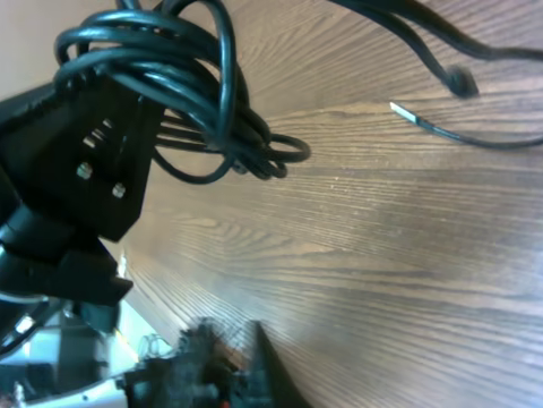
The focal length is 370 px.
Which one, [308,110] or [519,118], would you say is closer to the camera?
[519,118]

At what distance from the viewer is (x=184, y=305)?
2.238 feet

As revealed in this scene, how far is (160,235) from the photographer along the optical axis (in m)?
0.80

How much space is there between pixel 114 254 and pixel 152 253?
201 millimetres

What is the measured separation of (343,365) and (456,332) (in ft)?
0.42

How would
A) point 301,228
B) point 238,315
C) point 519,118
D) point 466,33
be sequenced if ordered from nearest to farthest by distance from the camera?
1. point 519,118
2. point 466,33
3. point 301,228
4. point 238,315

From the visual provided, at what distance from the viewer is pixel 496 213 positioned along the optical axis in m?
0.30

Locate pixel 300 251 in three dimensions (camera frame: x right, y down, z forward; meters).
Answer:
(0.035, 0.058, 0.462)

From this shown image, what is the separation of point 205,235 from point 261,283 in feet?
0.58

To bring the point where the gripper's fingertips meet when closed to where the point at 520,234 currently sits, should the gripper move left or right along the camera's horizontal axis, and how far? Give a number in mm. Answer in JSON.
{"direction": "right", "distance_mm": 193}

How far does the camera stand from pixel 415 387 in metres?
0.34

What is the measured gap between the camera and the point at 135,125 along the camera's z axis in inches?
6.02

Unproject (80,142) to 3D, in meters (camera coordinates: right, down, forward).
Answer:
(-0.074, -0.024, 0.135)

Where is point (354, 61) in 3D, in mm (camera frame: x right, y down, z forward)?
(93, -161, 423)

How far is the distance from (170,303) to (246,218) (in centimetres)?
30.2

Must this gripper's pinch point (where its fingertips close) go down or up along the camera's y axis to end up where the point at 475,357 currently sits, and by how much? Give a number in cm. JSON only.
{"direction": "down", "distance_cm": 8.6}

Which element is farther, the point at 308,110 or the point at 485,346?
the point at 308,110

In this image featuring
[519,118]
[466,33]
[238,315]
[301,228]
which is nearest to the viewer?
[519,118]

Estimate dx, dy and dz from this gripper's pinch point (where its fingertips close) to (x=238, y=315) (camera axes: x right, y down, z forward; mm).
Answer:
(-42, 133, 454)

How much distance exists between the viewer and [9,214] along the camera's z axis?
0.375 feet

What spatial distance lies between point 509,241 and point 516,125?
0.09 m

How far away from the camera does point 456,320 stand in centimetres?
31.5

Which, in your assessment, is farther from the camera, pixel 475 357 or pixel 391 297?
pixel 391 297

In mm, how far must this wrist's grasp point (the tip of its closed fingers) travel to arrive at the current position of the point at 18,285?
81

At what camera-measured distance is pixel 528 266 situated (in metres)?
0.28

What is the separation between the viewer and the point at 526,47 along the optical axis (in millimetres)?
296

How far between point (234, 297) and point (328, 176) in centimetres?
24.7
